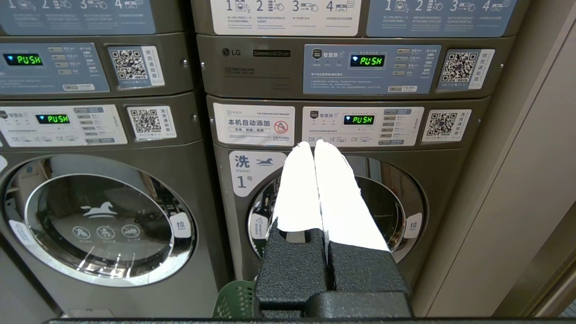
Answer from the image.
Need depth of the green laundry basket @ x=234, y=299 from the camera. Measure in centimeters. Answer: That's 106.7 cm.
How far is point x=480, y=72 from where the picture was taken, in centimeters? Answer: I'd estimate 63.3 cm.
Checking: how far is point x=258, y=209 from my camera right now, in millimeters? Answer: It's about 846 mm away.
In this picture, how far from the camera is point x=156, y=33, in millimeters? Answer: Estimated at 594 mm.
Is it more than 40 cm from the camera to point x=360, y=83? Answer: Yes
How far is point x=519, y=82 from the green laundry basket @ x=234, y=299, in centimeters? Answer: My estimate is 107.9 cm.
